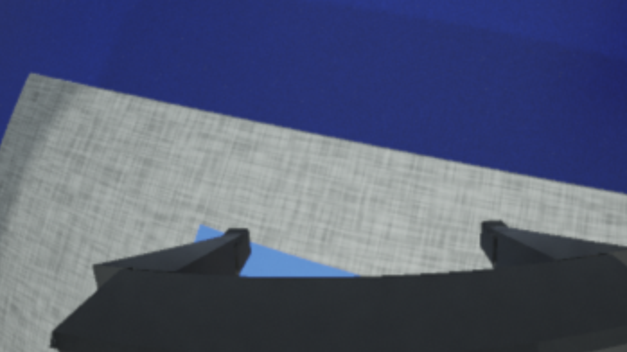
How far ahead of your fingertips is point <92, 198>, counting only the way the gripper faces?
22.4cm
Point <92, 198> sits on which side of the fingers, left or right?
left
